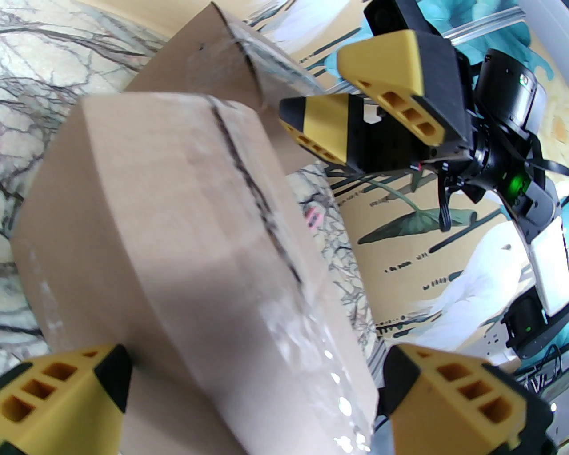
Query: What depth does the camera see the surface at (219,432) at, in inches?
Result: It's about 3.1 in away.
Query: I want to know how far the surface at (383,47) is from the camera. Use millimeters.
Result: That's 111 mm.
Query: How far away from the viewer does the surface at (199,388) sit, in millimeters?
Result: It's 78 mm away.
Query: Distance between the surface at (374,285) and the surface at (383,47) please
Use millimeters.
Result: roughly 772 mm
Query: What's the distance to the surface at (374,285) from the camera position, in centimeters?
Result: It's about 78.1 cm away.
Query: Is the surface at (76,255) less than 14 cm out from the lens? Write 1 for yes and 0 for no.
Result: 1
